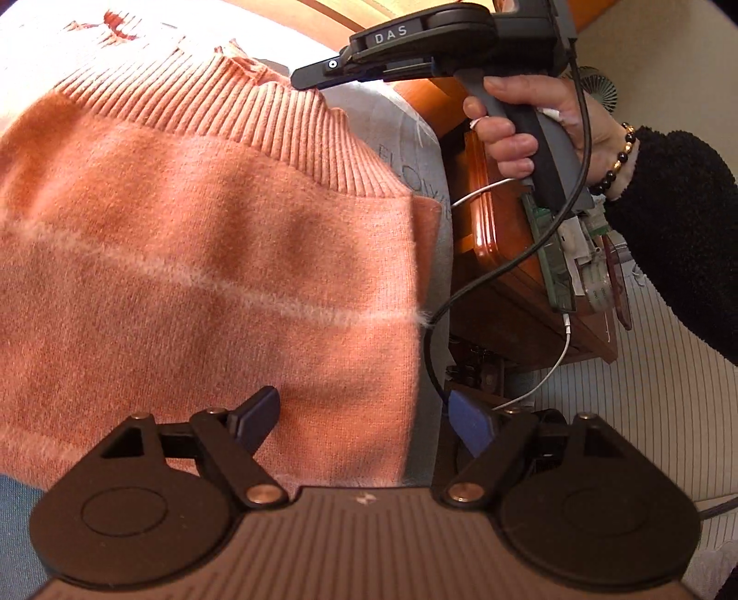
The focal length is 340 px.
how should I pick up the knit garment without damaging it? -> Pinch a good fold of the fabric gently and lift slowly so the knit doesn't snag or stretch.
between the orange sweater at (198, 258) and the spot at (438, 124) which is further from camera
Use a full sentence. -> When the orange sweater at (198, 258) and the spot at (438, 124) are compared by camera distance, the farther is the spot at (438, 124).
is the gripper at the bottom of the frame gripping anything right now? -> No, its jaws are open with nothing clamped between them.
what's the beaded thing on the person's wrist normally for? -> It's a bracelet, worn on the wrist as jewelry.
